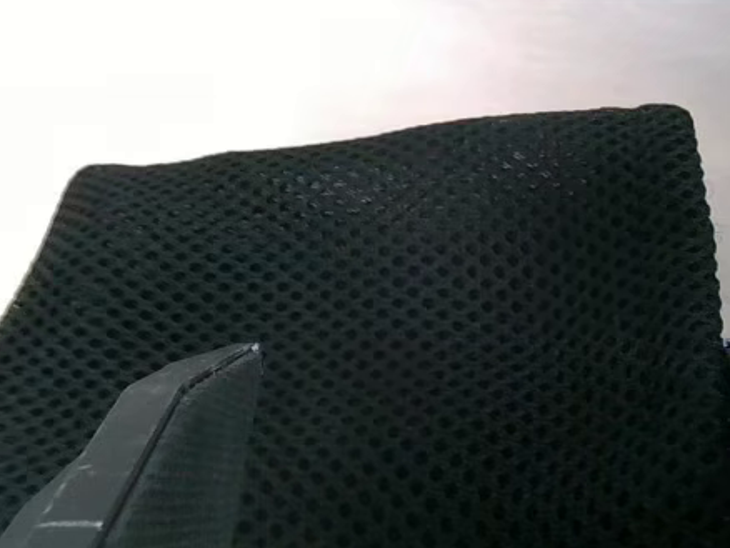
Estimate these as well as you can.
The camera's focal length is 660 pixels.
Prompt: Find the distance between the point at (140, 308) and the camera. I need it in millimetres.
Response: 136 millimetres or so.

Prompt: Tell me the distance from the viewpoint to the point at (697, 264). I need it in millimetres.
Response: About 107 millimetres from the camera.

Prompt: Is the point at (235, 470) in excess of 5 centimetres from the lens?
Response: yes

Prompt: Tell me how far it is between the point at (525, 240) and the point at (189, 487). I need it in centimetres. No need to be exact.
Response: They're about 7 centimetres apart.

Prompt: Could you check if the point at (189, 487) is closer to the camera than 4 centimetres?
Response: no

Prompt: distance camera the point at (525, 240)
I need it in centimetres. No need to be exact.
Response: About 12 centimetres from the camera.

